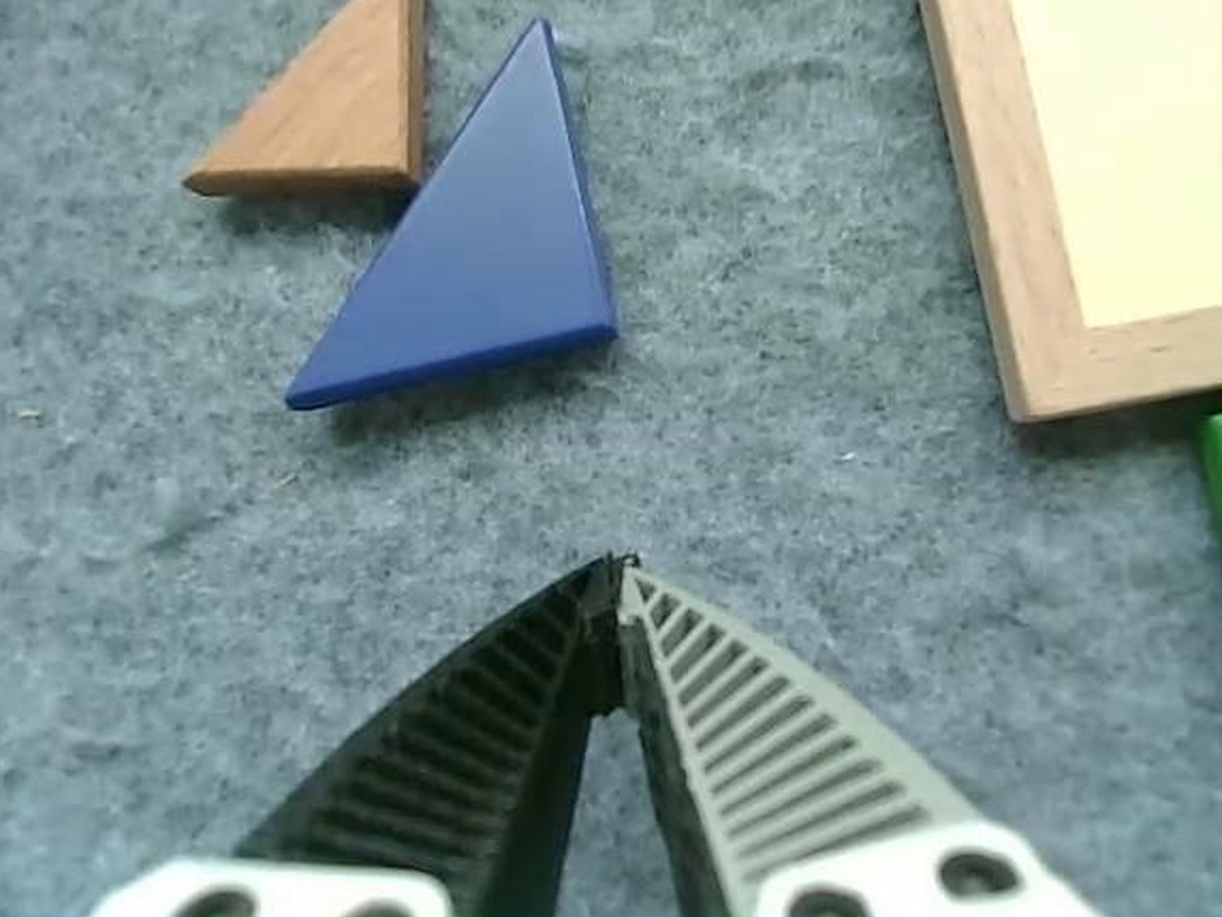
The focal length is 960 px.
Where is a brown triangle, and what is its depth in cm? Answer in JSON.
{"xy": [336, 122], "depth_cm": 13.7}
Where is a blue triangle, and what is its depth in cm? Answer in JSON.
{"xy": [488, 274], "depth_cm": 13.3}
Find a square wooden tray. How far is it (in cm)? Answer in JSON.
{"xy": [1148, 86], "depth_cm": 13.2}
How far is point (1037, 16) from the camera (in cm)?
13.3
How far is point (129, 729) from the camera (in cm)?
14.4
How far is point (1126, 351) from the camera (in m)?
0.124
